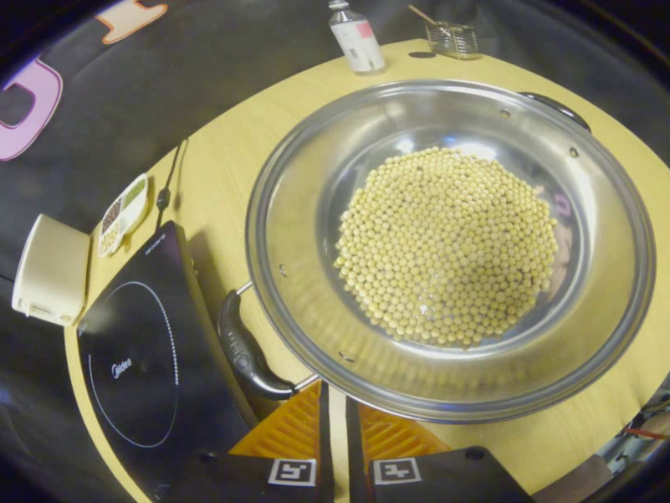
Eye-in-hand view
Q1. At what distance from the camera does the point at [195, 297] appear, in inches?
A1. 7.7 inches

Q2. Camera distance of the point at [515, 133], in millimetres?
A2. 185 millimetres

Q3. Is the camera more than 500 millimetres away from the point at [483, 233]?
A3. no

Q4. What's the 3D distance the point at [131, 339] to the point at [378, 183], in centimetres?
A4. 29.7 centimetres

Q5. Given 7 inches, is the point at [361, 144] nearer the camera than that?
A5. no

